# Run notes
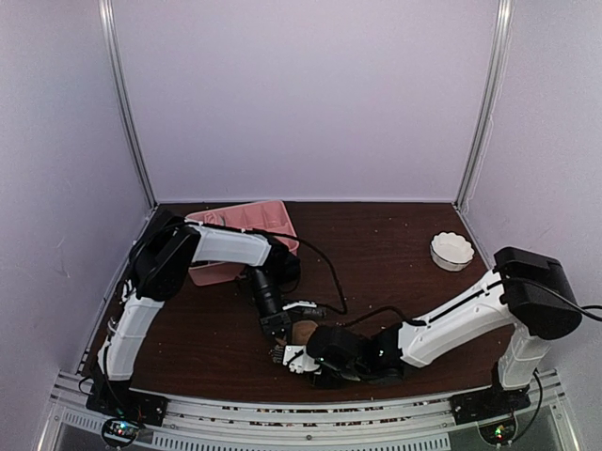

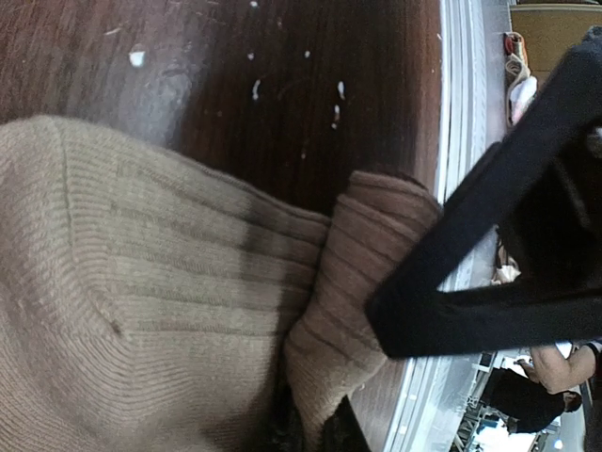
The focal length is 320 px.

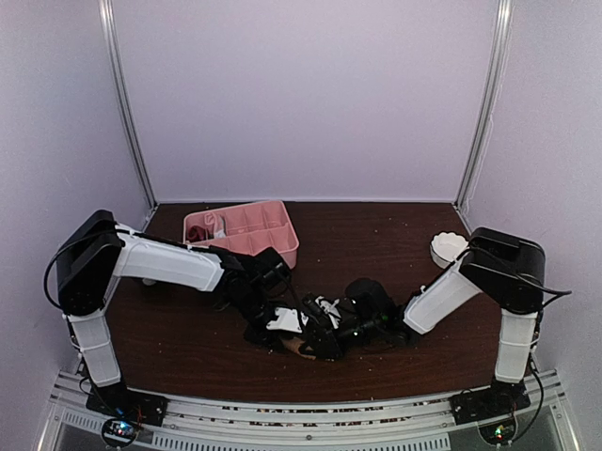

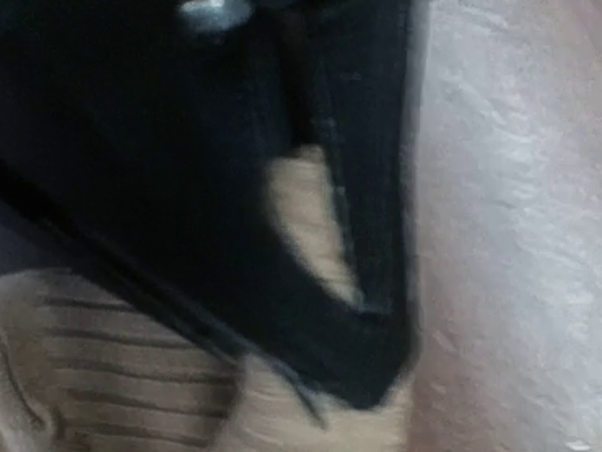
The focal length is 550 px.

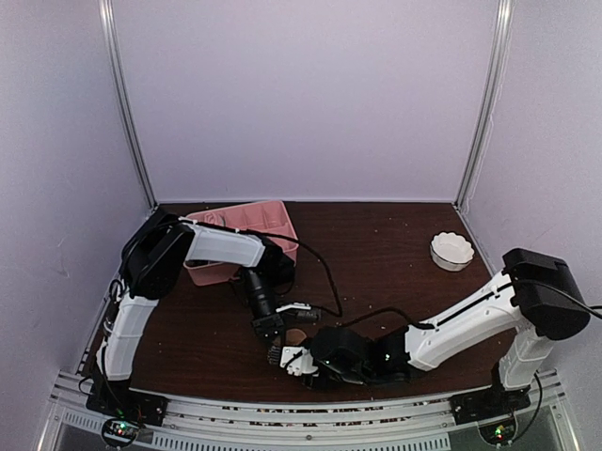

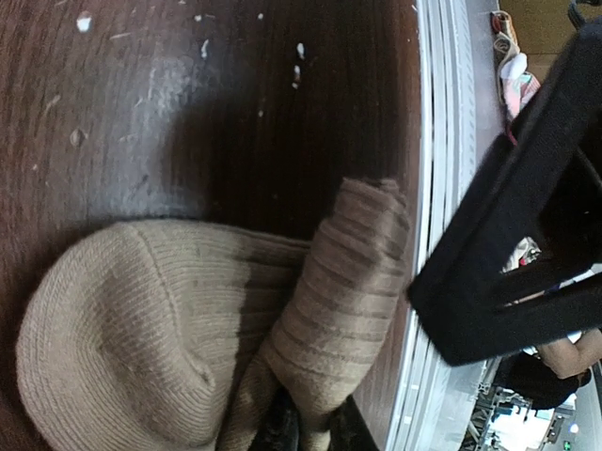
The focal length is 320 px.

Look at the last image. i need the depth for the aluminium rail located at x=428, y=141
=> around 17.5 cm
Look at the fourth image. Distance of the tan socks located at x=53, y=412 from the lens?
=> around 10.5 cm
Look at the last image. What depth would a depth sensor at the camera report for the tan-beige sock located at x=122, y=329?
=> around 5.1 cm
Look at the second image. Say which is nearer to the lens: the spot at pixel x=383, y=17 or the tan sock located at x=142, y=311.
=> the tan sock located at x=142, y=311
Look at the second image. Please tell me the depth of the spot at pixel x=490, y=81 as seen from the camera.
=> around 28.4 cm
